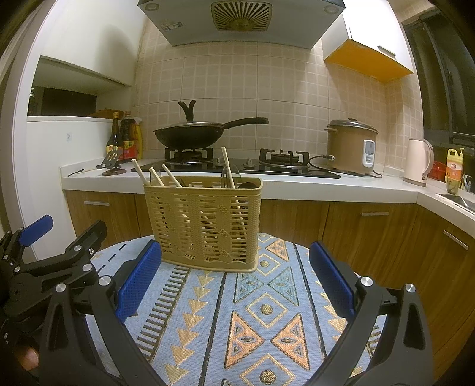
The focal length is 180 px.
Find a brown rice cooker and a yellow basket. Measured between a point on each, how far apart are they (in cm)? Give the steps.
Brown rice cooker: at (352, 139), depth ≈ 66.2 cm
Yellow basket: at (205, 227), depth ≈ 26.6 cm
Gap across the image ≈ 62.3 cm
Depth gap = 66.2 − 26.6 = 39.6 cm
Straight-line distance = √(gap across the image² + depth gap²) = √(62.3² + 39.6²) = 73.8 cm
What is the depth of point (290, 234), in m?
0.522
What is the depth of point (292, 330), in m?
0.170
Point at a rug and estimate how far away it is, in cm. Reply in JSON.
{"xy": [267, 326], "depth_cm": 18.0}
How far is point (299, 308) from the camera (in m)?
0.203
